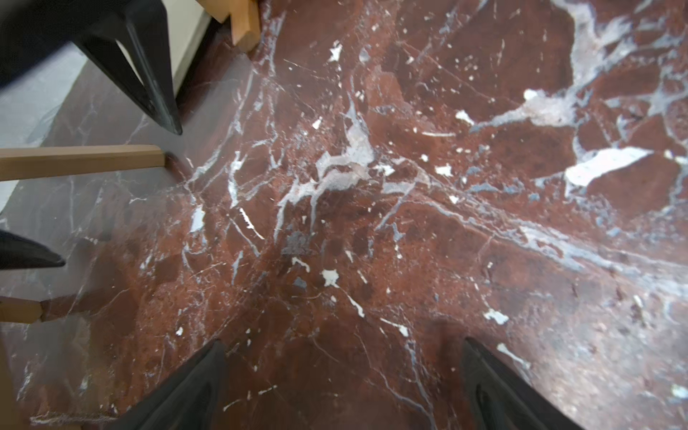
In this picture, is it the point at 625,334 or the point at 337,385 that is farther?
the point at 337,385

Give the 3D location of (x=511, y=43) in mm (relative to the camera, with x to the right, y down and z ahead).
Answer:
(88, -83, 125)

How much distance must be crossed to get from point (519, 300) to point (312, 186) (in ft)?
0.395

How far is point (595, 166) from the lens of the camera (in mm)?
102

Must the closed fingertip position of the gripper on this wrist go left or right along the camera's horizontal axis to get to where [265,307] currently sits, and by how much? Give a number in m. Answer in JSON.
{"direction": "left", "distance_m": 0.049}

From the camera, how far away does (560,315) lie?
0.320 ft

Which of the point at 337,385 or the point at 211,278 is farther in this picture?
the point at 211,278

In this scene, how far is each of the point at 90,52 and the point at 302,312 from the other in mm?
174

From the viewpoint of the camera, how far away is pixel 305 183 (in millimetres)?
159

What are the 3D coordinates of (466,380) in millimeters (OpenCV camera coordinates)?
(46, 59, 90)

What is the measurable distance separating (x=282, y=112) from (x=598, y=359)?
0.676ft

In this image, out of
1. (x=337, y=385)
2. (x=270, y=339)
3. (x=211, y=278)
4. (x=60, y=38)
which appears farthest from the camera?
(x=211, y=278)

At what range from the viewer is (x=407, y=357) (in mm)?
116

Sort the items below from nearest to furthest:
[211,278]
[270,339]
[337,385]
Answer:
[337,385] < [270,339] < [211,278]

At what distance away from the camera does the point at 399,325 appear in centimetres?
12.0

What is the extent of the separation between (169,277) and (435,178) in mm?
209

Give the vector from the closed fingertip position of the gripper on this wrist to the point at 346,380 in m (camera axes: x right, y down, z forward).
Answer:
(0.002, 0.030, 0.030)

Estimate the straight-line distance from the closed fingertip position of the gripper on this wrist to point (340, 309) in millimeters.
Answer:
38

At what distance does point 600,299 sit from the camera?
94 mm

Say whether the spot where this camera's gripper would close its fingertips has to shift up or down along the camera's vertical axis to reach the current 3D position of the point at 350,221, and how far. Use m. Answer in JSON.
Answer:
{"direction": "up", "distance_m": 0.046}

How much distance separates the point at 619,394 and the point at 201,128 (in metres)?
0.290

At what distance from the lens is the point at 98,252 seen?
0.241 m

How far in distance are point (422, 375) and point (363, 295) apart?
4.3 centimetres

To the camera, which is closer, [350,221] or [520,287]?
[520,287]

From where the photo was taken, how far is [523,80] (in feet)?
0.392

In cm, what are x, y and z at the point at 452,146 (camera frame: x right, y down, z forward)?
(5.8, -3.3, 12.7)

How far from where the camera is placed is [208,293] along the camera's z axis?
0.570ft
